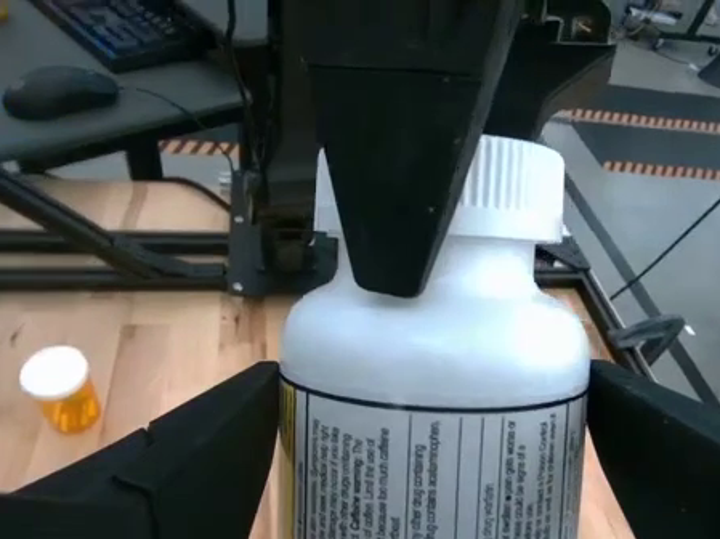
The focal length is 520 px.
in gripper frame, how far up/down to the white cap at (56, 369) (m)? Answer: The gripper should go 0.136m down.
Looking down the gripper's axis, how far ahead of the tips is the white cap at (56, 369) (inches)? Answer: That'd be 9.9in.
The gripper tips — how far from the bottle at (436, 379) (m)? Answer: 0.026m, roughly.
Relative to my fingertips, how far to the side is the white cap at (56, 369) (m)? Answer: Just about 0.261m to the left.
